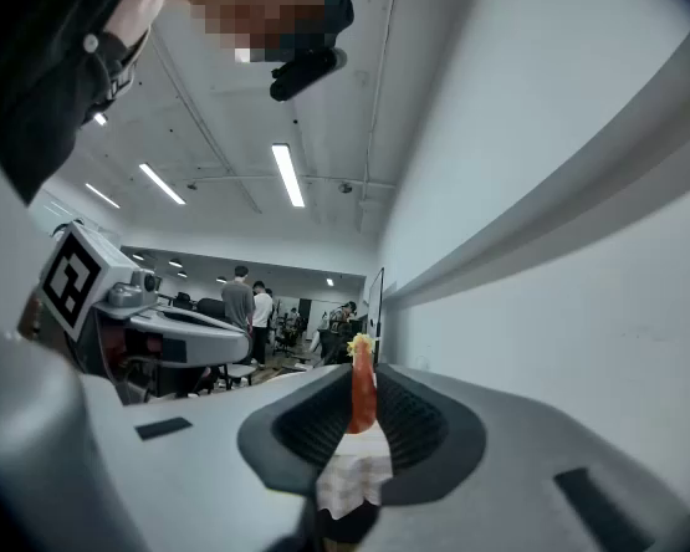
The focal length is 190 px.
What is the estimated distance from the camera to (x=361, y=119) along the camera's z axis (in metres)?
1.74

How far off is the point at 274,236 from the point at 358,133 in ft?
9.32

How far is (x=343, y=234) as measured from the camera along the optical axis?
13.172 feet

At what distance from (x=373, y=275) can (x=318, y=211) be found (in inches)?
65.82

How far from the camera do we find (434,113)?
1.05 m

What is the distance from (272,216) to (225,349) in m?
4.53

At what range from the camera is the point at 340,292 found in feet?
16.54

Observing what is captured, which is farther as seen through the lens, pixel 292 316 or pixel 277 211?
pixel 292 316

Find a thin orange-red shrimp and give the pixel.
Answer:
(363, 391)

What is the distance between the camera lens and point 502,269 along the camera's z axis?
622 mm

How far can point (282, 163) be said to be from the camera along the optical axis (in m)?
2.06

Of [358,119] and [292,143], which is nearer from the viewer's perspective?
[358,119]

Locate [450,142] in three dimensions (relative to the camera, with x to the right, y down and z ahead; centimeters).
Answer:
(58.8, -77.3, 83.8)

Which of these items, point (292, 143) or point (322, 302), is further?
point (322, 302)

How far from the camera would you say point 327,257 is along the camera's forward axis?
3894 millimetres

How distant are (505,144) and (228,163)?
3.81 m

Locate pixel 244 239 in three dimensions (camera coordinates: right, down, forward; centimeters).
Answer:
(-229.4, -82.3, 401.8)

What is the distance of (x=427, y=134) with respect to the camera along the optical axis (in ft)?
4.00
